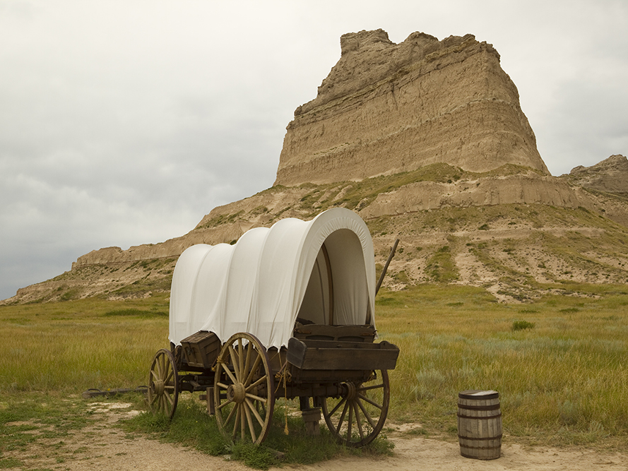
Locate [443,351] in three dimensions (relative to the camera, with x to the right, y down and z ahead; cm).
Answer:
(323, 289, 1232)

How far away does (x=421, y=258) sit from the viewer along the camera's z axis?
159 feet

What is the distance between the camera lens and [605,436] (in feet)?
21.8

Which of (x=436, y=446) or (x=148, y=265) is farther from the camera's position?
(x=148, y=265)

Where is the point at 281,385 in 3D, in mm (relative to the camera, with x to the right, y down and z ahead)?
(-377, 1743, 5767)

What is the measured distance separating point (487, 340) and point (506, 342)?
1264 millimetres

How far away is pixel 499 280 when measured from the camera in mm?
39756

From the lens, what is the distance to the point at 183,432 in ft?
22.6

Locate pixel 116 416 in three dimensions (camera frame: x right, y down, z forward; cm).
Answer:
(-335, 307, 844)

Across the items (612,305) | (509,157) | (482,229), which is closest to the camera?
(612,305)

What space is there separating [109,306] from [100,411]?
124ft

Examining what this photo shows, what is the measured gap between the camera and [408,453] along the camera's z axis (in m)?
6.34

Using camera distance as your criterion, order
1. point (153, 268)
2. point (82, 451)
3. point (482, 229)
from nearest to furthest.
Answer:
point (82, 451) → point (482, 229) → point (153, 268)

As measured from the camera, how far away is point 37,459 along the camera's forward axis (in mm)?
5833

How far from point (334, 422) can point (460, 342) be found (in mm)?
6980

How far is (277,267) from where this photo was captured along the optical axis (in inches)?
240

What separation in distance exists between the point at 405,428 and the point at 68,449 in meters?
4.74

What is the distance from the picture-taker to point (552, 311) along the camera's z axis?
27.4 m

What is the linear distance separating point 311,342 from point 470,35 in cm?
8353

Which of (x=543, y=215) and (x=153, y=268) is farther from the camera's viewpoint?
(x=153, y=268)

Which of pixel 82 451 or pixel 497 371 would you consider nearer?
pixel 82 451

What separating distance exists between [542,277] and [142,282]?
5007cm

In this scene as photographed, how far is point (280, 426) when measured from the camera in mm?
7139
